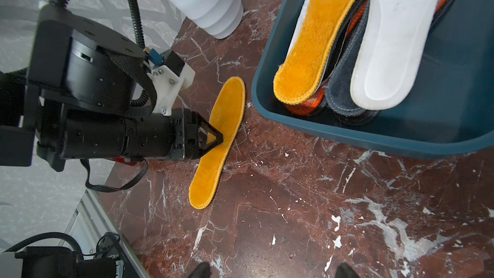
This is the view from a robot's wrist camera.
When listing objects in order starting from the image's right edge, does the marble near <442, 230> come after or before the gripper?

Before

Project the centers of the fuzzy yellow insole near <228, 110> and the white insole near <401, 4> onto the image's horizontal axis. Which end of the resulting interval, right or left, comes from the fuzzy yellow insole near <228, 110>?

Left

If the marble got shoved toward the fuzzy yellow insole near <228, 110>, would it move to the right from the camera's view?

No

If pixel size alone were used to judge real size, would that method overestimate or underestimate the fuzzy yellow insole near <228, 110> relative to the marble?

Underestimate

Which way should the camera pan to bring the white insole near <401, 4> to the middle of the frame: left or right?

Right

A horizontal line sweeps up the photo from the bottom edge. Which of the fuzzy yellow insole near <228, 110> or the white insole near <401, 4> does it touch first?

The fuzzy yellow insole

